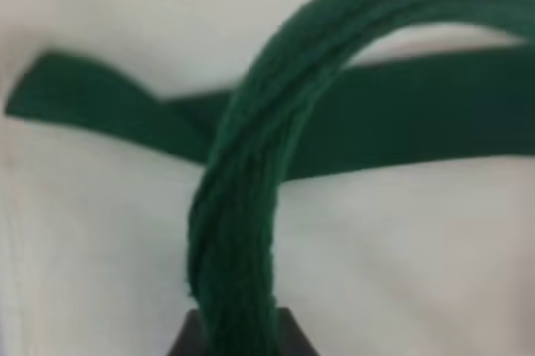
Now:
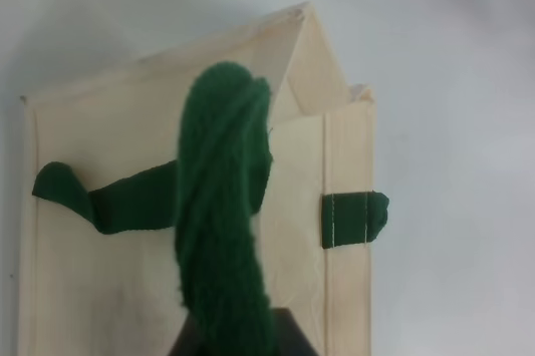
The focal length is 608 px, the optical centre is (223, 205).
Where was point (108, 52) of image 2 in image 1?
out of view
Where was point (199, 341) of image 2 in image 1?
on the gripper
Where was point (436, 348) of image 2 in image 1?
out of view
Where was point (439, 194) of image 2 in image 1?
out of view
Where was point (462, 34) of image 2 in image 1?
out of view
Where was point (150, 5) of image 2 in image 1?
out of view
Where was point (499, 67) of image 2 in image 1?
out of view
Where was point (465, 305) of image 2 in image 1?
out of view
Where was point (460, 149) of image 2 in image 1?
out of view
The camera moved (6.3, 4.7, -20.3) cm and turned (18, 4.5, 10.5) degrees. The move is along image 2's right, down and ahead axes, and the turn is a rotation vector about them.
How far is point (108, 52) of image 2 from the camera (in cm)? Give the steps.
Same point in image 1: out of view, so can't triangulate
Estimated depth: about 46.4 cm
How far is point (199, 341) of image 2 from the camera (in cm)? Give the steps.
Same point in image 1: it moves with the camera, so can't triangulate
Estimated depth: about 10.3 cm
